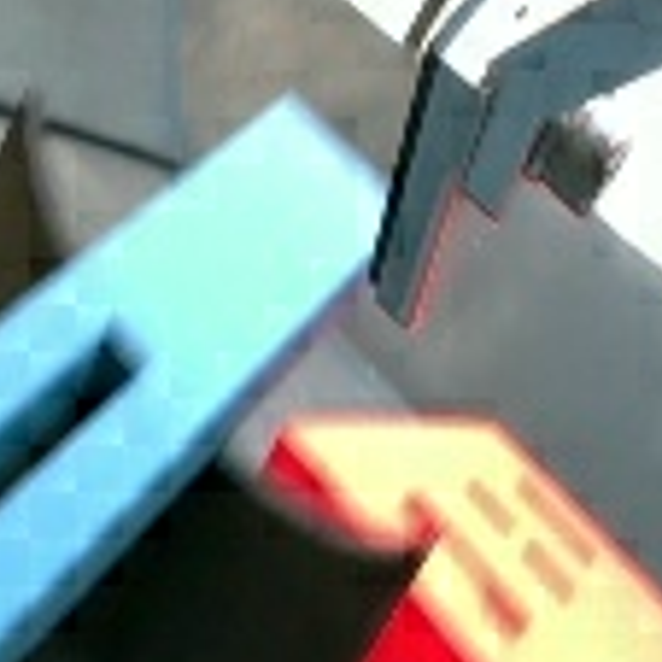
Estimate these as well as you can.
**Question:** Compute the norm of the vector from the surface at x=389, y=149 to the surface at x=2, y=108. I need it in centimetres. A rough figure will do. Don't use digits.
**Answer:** Twenty-eight centimetres.

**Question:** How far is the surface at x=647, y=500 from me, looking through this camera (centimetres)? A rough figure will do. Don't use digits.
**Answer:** Fifty-eight centimetres.

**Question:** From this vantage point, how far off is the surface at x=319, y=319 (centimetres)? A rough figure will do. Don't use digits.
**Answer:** Twenty centimetres.

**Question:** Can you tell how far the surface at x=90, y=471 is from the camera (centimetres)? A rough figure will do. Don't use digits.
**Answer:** Sixteen centimetres.

